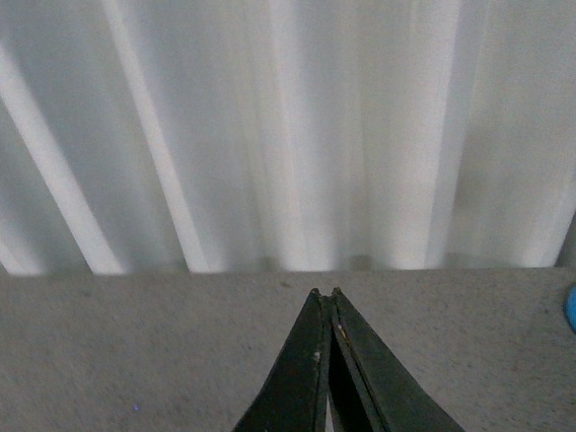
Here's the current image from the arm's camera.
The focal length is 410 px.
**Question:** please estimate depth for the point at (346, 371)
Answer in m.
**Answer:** around 0.076 m

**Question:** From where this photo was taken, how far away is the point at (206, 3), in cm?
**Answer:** around 37.3 cm

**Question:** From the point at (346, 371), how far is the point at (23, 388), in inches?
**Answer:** around 20.2 in

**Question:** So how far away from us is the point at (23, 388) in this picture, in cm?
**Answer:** around 45.0 cm

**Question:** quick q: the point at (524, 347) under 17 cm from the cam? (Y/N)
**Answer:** N

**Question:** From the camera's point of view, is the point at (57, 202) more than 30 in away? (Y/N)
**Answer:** N

